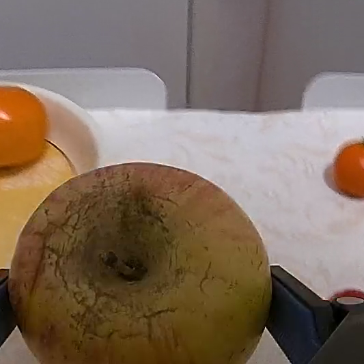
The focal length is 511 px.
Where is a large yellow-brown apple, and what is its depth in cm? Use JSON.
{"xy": [141, 283], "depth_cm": 11.6}
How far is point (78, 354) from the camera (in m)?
0.112
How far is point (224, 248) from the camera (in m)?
0.120
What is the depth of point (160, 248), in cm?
12.0
